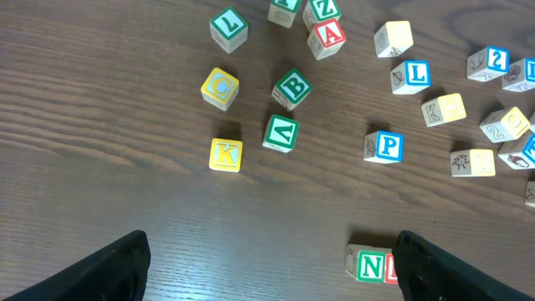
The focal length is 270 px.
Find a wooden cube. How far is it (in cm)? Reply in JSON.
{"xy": [393, 38], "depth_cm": 31.0}
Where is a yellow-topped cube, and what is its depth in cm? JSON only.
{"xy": [226, 153], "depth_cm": 26.9}
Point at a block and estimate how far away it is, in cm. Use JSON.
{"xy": [229, 26], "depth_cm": 28.6}
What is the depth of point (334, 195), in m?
0.309
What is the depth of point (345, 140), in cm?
31.8
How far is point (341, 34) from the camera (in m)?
0.301
